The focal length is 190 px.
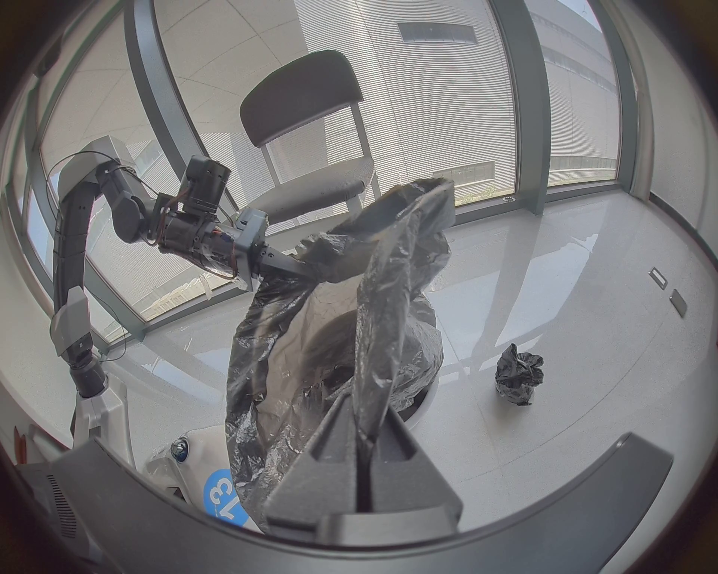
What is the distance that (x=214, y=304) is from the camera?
3.374 feet

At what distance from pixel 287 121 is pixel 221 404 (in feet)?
3.294

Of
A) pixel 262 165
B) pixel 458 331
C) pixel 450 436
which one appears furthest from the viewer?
pixel 262 165

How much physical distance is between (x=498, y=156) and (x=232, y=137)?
1.192 m

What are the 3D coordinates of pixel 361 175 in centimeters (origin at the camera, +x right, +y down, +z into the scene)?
(0.5, -19.6, 30.8)

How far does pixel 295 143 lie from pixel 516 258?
36.75 inches

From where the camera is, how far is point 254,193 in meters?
0.726

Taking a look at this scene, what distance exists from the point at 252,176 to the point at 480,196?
1.085 metres

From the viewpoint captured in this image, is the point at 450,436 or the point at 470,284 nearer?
the point at 450,436

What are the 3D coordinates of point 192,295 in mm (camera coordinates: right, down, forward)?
(-1098, 53, 1032)

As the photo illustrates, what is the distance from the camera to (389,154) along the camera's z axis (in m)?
0.701

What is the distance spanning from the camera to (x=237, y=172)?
0.656m

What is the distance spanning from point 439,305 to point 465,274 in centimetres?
17.4

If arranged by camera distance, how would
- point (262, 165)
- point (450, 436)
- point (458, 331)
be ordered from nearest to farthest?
point (450, 436) → point (458, 331) → point (262, 165)

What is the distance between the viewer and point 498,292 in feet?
1.796

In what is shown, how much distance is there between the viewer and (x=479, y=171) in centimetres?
75.0

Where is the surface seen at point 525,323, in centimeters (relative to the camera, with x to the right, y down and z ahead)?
(48.6, 10.5, 44.6)

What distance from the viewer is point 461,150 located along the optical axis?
0.691 meters

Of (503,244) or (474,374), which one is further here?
(503,244)

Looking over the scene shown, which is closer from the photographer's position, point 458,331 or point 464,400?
point 464,400

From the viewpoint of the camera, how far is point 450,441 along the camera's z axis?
13.08 inches

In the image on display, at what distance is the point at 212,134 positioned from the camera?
532 millimetres

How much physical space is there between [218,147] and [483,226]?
122.4 centimetres
